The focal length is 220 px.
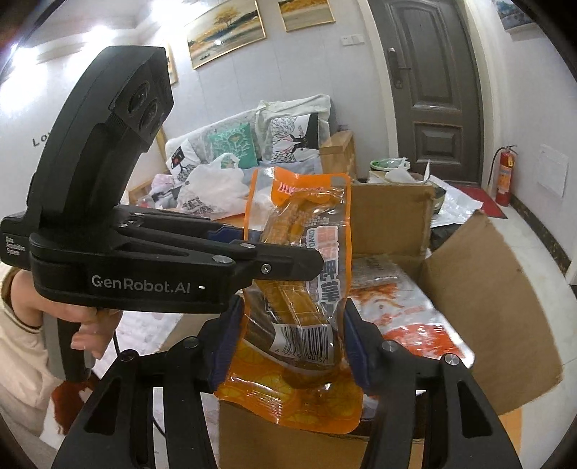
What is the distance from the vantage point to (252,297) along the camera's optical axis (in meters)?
0.117

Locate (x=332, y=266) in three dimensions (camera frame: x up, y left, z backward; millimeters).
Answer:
(-12, -26, -128)

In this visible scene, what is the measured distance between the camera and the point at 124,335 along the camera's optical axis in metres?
0.315

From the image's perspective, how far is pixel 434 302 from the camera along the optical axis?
142 mm

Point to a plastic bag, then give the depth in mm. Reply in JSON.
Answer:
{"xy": [212, 191], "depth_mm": 575}

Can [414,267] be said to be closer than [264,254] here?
No

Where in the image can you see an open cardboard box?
(505, 307)

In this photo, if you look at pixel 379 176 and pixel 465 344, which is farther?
pixel 379 176

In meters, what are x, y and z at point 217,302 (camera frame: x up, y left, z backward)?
(-0.018, 0.022, -0.068)

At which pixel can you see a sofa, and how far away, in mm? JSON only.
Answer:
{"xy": [252, 144], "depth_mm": 1654}

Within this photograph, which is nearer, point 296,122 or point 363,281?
point 363,281

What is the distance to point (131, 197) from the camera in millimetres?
1702

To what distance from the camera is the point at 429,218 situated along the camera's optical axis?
0.510ft

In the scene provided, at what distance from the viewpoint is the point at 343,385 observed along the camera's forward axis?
0.097m

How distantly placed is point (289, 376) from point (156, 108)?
0.171m

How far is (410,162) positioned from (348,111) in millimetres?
742

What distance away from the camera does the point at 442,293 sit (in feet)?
0.443

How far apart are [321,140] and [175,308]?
5.436 ft

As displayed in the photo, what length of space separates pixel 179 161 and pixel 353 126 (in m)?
1.648

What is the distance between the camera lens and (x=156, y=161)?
2.089m
